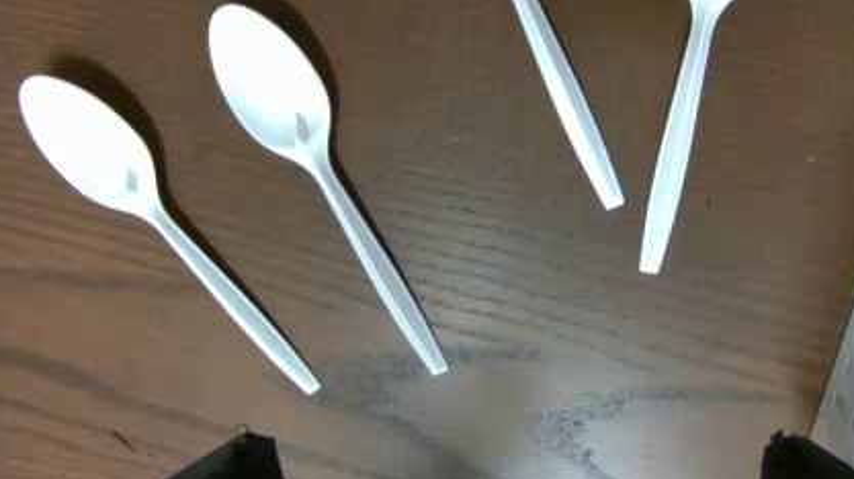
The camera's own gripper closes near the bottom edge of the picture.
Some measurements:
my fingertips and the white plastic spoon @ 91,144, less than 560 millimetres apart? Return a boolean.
True
